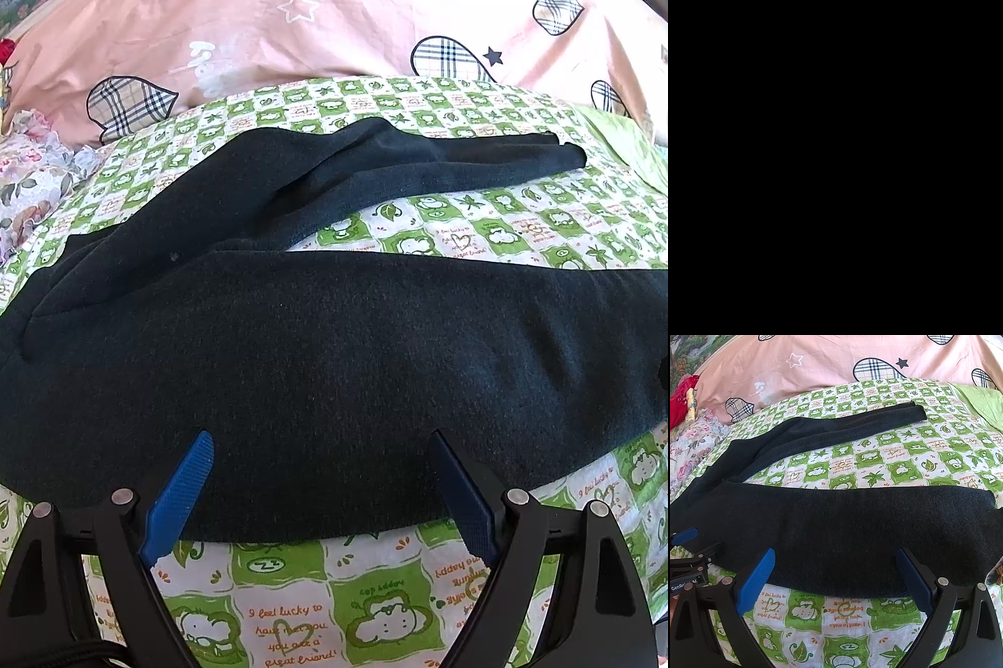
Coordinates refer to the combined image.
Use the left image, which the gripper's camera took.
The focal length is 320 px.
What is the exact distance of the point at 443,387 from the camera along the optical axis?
146mm

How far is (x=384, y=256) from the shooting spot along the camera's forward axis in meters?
0.19

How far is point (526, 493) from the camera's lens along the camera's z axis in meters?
0.07

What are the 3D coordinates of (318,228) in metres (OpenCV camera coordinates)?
(-0.011, -0.079, 0.228)

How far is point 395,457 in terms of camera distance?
128 millimetres

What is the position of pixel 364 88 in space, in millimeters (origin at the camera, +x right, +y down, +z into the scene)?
(49, -366, 366)

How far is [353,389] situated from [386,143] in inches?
9.35

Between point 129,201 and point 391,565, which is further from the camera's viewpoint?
point 129,201

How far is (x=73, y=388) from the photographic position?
148 millimetres

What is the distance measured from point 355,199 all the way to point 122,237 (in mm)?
177

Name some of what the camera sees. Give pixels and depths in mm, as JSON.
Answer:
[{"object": "bed", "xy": [378, 606], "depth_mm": 93}]

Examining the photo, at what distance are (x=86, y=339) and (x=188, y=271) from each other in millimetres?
87

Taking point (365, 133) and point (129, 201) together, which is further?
point (129, 201)

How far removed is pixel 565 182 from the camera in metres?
0.27

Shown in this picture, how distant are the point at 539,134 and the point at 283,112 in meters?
0.36

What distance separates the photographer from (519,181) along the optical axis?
268mm

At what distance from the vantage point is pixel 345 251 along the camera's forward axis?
0.19 metres
